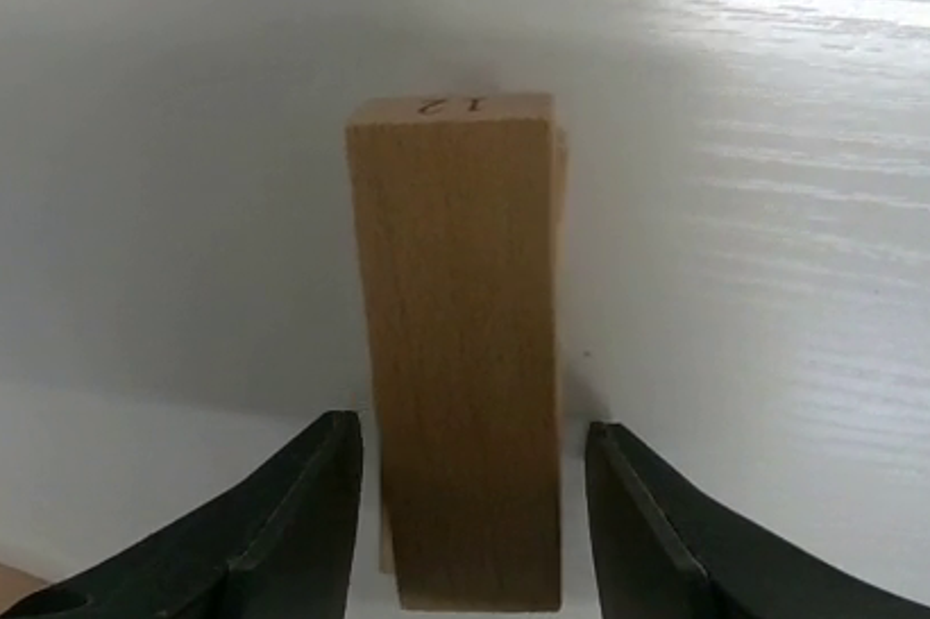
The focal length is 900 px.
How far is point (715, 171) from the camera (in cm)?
13.1
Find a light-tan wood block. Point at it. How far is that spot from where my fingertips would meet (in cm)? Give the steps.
Where the fingertips would meet: pixel (464, 442), depth ≈ 14.9 cm
Light-tan wood block: pixel (457, 175), depth ≈ 10.8 cm
Ahead = object depth − fingertip depth = 10.8 − 14.9 = -4.1 cm
Right of the fingertips ≈ 0.0 cm
Down from the fingertips ≈ -3.8 cm
Total distance = √(ahead² + right² + down²) = √((-4.1)² + 0.0² + (-3.8)²) = 5.6 cm
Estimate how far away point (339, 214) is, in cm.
13.8
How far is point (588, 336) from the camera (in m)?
0.144
